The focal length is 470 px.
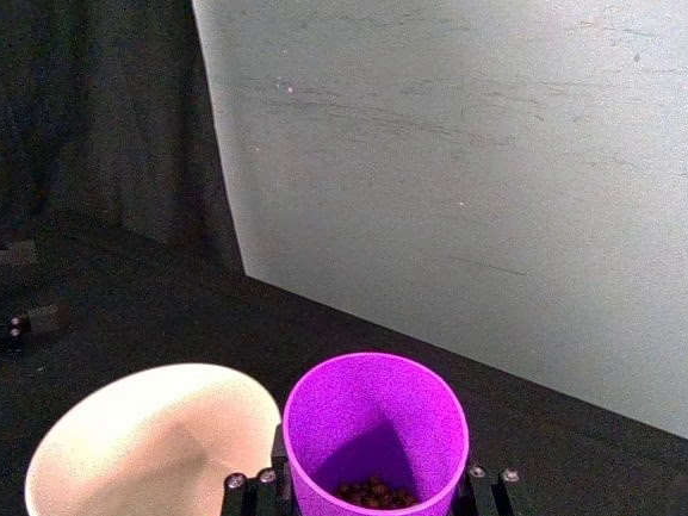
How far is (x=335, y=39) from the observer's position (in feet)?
2.378

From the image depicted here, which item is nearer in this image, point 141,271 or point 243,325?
point 243,325

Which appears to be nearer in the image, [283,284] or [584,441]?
[584,441]

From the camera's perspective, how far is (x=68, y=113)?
2.539 ft

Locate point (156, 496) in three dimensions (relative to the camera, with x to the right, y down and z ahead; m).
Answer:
(-0.122, 0.156, 0.299)

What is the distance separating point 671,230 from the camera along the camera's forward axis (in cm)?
57.3

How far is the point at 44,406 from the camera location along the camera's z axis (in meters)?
0.394

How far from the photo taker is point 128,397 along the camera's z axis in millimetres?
299

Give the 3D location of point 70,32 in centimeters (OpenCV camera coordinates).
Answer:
(-43.3, -35.7, 73.6)

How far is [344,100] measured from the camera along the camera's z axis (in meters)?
0.755

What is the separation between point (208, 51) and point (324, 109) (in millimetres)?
277

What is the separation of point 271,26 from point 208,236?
1.268 ft

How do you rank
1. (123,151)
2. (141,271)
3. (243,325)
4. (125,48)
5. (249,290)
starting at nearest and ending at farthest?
(243,325) → (249,290) → (141,271) → (125,48) → (123,151)

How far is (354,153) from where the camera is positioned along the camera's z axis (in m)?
0.780

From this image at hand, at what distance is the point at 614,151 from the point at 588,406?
341 mm

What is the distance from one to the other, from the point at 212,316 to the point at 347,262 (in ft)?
1.328

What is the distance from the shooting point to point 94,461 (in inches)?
11.09

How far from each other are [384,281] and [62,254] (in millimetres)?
510

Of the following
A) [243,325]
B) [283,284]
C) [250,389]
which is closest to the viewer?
[250,389]

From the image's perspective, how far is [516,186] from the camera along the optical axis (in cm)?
65.6

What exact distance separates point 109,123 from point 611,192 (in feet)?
2.588

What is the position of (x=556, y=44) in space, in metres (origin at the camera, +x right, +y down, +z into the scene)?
(0.254, -0.256, 0.569)

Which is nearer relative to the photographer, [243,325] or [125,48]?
[243,325]
